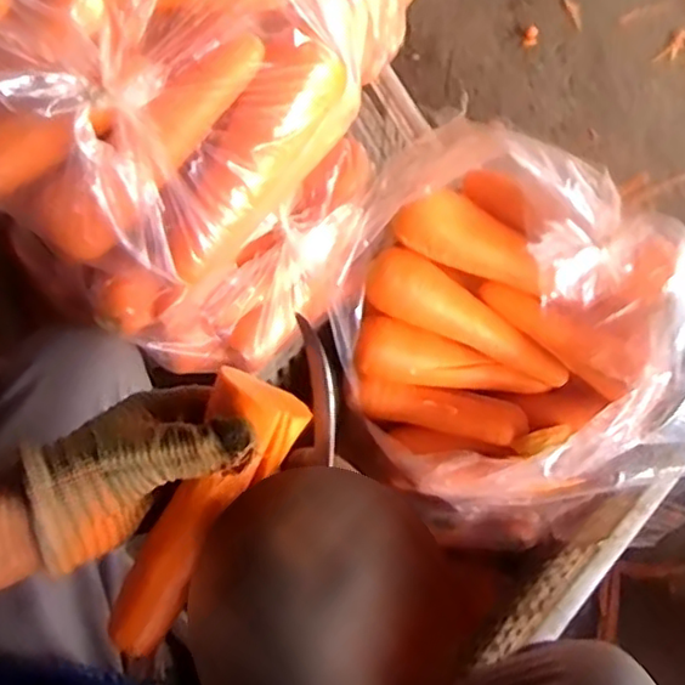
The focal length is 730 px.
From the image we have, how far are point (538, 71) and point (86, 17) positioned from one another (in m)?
0.960

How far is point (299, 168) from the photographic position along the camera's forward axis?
0.500 metres

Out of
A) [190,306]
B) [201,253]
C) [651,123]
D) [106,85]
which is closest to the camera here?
[106,85]

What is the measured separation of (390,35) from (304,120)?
11.21 inches

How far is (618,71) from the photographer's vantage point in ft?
3.914

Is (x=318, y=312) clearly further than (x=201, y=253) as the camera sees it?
Yes

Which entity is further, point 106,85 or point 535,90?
point 535,90

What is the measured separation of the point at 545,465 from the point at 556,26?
2.951ft

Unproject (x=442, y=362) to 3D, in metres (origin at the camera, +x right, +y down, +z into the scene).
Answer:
(0.090, 0.018, 0.652)

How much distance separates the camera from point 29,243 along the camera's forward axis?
2.093ft

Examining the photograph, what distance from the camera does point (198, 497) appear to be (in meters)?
0.372

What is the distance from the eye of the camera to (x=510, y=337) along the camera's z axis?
65.8 centimetres

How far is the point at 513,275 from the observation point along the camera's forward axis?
24.95 inches

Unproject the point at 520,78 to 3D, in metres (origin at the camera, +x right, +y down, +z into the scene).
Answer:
(0.290, -0.430, 1.184)

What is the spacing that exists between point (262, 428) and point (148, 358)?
0.230m

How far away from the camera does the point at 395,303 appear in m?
0.632

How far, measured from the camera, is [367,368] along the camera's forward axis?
0.655 m

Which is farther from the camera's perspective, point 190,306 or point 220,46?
point 190,306

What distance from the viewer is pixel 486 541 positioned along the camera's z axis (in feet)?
2.536

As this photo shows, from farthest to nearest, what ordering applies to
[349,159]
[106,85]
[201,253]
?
[349,159] > [201,253] > [106,85]

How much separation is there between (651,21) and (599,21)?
0.090 metres

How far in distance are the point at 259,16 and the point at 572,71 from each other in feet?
3.037

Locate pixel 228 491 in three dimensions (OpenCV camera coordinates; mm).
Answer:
(-58, 76, 373)
